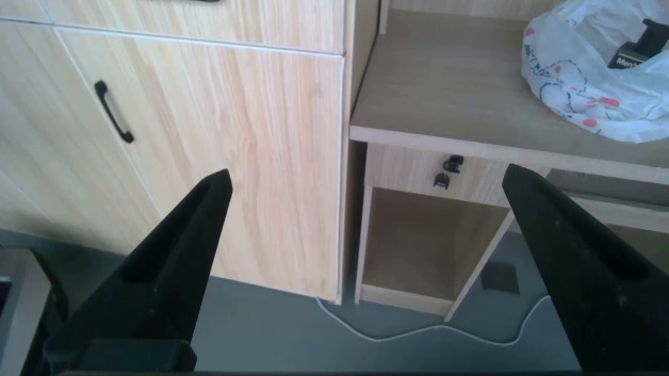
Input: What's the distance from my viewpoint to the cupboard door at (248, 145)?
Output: It's roughly 24.6 inches from the lens.
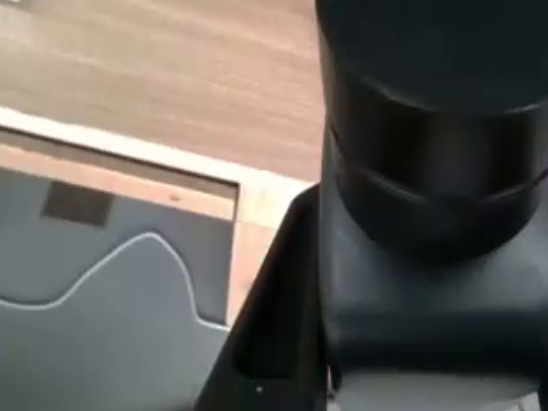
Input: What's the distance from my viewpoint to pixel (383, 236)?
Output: It's roughly 3.0 inches from the lens.
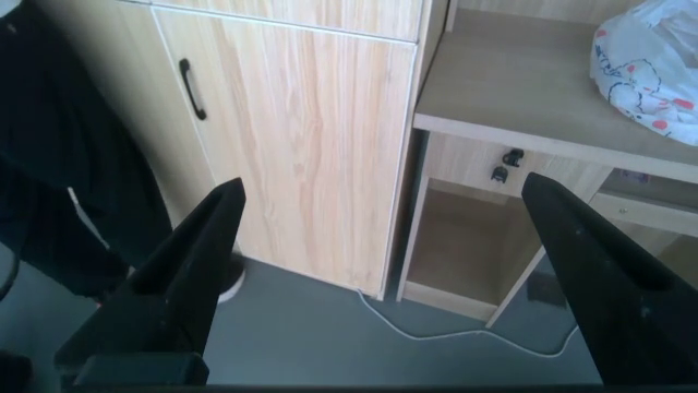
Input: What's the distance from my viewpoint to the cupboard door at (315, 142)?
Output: It's roughly 27.2 inches from the lens.
